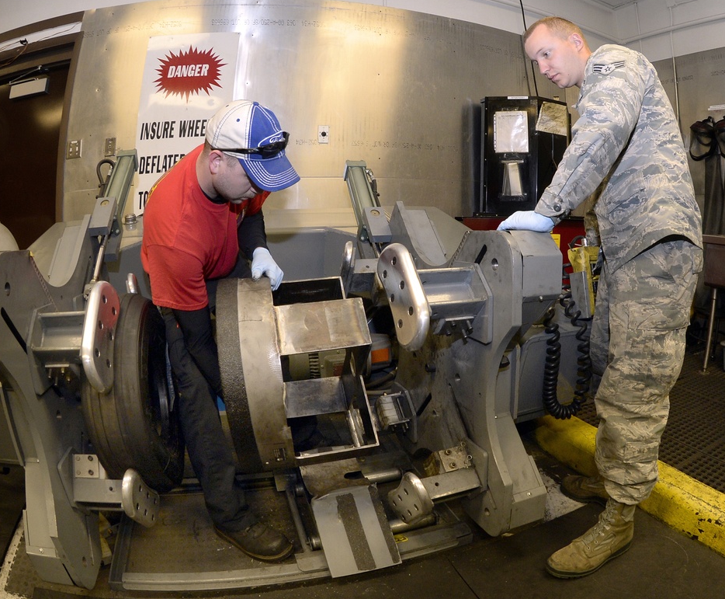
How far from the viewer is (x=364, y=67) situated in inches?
145

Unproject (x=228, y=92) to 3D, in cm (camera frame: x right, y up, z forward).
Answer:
(-102, 157, 354)

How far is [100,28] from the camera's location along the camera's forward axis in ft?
12.2

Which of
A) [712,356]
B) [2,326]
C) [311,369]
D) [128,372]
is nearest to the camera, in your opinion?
[2,326]

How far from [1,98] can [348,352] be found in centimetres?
504

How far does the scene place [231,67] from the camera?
3545mm

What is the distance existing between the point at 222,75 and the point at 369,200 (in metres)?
1.94

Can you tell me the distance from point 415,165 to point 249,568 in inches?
123

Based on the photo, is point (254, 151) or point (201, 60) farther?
point (201, 60)

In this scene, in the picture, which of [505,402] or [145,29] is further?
[145,29]

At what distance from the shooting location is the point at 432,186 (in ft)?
12.8

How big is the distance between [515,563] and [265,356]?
3.62 feet

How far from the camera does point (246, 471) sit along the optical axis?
59.0 inches

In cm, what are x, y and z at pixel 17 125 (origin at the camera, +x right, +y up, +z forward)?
(-329, 166, 441)

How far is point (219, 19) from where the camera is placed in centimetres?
358

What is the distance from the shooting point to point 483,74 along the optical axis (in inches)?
159

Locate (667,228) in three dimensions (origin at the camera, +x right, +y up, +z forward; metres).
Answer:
(0.96, 0.23, 1.51)

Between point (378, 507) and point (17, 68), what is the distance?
193 inches

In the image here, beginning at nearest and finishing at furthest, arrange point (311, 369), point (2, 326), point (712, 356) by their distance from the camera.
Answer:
point (2, 326) < point (311, 369) < point (712, 356)

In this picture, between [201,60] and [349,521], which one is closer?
[349,521]

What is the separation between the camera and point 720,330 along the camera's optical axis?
4.10 m

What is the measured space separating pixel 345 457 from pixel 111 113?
137 inches

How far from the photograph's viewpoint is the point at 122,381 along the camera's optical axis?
1.49 metres
